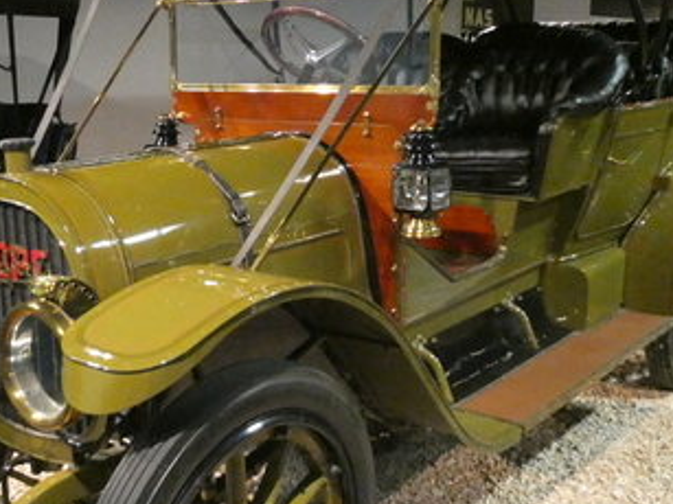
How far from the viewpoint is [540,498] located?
308 cm

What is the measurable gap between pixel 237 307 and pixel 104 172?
2.34 feet

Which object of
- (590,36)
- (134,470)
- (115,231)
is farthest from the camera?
(590,36)

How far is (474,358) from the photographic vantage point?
10.5ft

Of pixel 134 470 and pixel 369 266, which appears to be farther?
pixel 369 266

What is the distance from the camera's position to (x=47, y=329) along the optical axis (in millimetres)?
1979

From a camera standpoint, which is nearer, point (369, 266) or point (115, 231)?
point (115, 231)

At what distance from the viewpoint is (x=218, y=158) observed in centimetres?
250

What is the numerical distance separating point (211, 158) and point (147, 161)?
19 centimetres

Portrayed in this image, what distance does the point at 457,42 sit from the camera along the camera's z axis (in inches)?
180

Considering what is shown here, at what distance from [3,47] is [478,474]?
494cm

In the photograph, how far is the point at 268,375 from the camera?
6.05 ft

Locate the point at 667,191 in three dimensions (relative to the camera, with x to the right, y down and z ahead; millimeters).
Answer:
(1410, -256, 3953)

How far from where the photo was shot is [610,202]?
3.74 meters

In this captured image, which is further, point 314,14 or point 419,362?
point 314,14

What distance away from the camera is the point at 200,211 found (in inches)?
89.5

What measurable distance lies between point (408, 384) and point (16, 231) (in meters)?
1.08

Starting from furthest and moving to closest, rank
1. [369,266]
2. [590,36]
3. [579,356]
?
1. [590,36]
2. [579,356]
3. [369,266]

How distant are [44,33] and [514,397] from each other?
513 cm

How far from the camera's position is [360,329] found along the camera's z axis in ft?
7.43

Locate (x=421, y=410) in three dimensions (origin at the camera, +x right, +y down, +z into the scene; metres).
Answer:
(0.23, 0.43, 2.42)

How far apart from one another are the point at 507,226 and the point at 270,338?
1203 millimetres

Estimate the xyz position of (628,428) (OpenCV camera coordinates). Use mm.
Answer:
(1170, 715, 3693)
